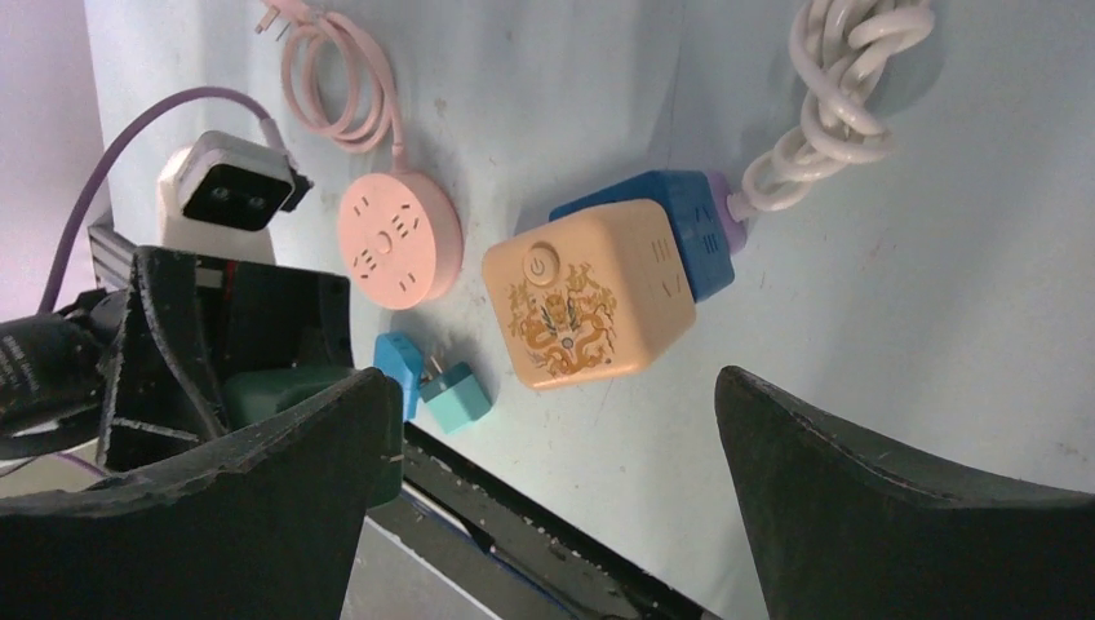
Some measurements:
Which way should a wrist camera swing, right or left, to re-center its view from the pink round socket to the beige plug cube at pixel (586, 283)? right
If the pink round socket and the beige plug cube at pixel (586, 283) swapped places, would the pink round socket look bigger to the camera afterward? yes
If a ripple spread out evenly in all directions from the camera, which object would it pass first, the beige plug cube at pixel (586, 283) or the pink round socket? the beige plug cube
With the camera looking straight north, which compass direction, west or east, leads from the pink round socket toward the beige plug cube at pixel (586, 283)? east
